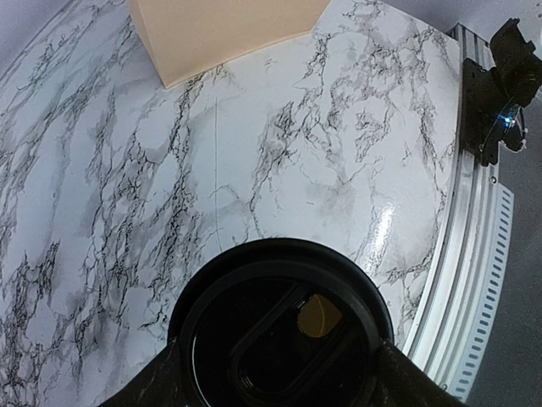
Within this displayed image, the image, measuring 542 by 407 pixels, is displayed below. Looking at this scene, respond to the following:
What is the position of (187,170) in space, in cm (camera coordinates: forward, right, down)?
(28.2, -9.1, -4.0)

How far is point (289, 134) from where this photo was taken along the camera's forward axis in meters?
0.300

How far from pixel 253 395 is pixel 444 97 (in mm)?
419

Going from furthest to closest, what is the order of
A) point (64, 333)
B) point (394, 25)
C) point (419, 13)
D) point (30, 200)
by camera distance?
point (419, 13) > point (394, 25) > point (30, 200) > point (64, 333)

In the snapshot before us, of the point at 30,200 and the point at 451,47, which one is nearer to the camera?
the point at 30,200

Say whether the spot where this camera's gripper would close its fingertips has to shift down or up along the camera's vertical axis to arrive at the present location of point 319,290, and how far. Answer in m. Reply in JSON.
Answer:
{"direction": "up", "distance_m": 0.026}

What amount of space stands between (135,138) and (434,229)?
351 millimetres

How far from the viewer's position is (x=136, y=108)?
29.6 cm

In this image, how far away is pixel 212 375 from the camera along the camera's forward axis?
0.087m

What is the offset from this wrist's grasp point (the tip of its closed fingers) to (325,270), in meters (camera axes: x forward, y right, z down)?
(0.004, 0.016, -0.032)

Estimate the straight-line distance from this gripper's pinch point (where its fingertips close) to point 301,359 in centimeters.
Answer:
0.8

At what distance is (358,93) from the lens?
0.323 meters

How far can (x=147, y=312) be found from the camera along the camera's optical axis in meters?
0.244

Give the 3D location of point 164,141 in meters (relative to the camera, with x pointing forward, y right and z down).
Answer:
(0.288, -0.121, -0.074)

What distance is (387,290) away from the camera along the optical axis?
0.267 metres

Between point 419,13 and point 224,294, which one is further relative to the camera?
point 419,13

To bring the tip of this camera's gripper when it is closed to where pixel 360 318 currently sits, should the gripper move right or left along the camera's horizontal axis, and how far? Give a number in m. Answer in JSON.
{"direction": "right", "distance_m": 0.027}

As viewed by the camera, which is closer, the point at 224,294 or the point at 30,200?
the point at 224,294

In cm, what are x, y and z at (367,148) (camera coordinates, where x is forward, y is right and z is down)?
(30.5, 10.3, -6.8)

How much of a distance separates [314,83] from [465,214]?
0.245m

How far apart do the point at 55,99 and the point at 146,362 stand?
354 millimetres

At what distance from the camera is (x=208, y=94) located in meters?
0.306

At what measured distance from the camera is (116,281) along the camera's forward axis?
24.8 centimetres

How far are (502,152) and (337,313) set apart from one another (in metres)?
0.418

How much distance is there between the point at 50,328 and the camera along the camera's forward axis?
0.741 ft

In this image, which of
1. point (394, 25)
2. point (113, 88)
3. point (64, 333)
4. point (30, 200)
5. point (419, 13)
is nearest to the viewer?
point (64, 333)

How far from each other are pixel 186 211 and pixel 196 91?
0.469 feet
